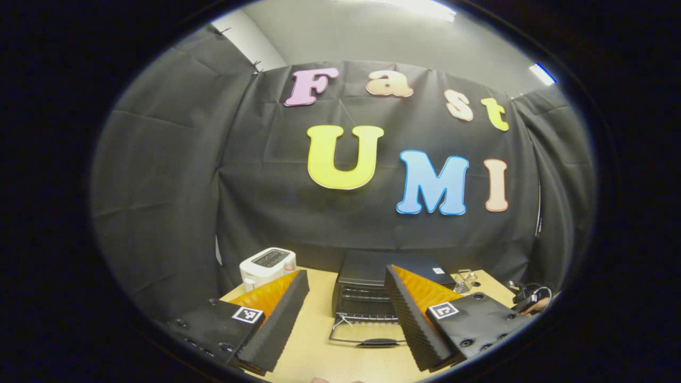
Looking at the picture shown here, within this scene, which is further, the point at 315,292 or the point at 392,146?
the point at 392,146

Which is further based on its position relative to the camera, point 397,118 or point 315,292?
point 397,118

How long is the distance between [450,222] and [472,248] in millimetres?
258

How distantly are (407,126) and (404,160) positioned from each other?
0.209 metres

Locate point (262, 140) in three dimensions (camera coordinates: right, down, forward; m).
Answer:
(-0.420, -0.330, 0.793)

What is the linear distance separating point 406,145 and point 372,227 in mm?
465

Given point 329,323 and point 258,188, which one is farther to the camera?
point 258,188

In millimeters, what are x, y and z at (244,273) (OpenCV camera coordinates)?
(-313, 287, 432)

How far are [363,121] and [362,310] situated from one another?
2.959ft

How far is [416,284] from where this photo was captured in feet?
0.338

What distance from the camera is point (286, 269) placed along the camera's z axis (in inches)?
21.41

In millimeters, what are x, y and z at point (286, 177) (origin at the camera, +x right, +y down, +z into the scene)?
(-261, -98, 780)

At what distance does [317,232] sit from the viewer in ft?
2.545

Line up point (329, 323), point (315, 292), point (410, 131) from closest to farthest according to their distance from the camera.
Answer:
point (329, 323), point (315, 292), point (410, 131)

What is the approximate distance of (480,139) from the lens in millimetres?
660

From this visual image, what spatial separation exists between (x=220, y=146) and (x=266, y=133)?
27.9 cm

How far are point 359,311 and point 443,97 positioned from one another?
1212 mm

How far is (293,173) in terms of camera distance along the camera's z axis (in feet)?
2.553

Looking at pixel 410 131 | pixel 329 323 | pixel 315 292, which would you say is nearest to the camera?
pixel 329 323

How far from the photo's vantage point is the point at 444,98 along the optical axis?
2.241ft

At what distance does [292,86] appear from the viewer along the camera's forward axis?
0.804 metres

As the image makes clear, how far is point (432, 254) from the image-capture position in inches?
27.83

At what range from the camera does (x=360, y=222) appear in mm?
753
